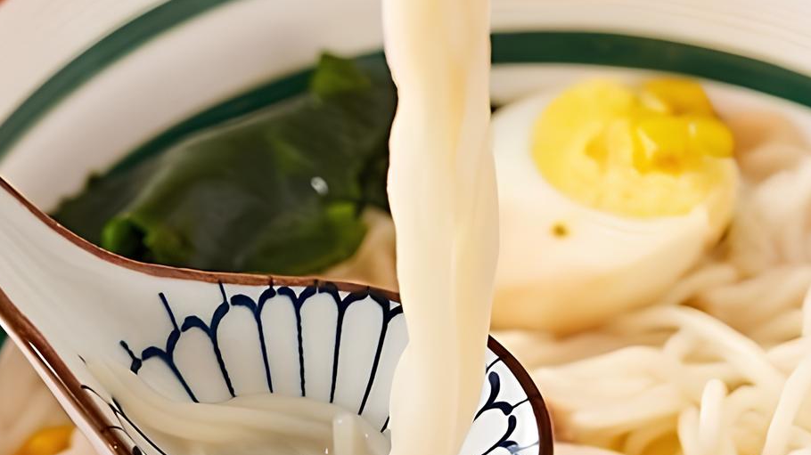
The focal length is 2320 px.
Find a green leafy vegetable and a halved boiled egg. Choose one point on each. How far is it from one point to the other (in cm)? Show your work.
Green leafy vegetable: at (256, 183), depth ≈ 38.3 cm
Halved boiled egg: at (605, 198), depth ≈ 37.5 cm
Gap in the image plane ≈ 5.6 cm
Depth gap = 38.3 − 37.5 = 0.8 cm
Total distance = √(gap in the image plane² + depth gap²) = √(5.6² + 0.8²) = 5.7 cm
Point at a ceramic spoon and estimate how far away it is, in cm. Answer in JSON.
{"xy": [126, 302], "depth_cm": 32.7}
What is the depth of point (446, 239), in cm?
30.7
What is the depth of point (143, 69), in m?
0.377
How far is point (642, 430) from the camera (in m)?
0.362
